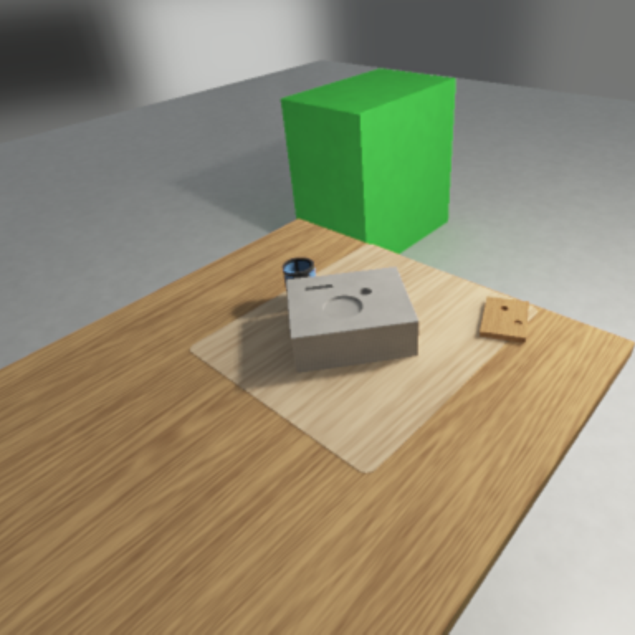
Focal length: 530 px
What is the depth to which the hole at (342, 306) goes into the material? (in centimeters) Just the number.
0.5

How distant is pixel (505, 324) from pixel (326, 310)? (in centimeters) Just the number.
25.0

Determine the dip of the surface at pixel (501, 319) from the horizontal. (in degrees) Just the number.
1

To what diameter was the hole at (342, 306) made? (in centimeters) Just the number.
5.4

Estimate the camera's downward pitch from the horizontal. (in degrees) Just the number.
36

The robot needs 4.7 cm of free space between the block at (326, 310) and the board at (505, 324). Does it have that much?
yes

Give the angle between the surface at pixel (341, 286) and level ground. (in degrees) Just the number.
1

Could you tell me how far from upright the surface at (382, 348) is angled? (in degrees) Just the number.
0

